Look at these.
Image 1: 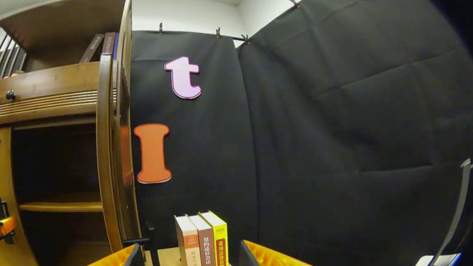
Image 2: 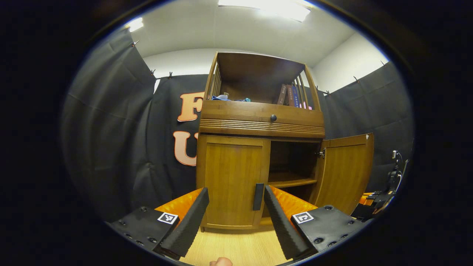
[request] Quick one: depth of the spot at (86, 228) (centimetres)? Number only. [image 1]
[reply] 63.5
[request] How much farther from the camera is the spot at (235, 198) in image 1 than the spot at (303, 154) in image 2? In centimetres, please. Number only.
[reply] 45.3
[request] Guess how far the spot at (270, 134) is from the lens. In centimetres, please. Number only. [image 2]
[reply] 44.3
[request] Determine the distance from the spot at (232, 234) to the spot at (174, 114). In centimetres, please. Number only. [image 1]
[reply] 81.7
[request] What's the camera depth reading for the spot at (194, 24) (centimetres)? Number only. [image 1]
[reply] 185.6
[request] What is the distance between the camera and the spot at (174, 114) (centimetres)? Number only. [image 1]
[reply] 103.7
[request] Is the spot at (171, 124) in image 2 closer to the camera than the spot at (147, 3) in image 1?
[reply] yes
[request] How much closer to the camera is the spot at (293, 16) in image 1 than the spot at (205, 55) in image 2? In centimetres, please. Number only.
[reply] 54.6
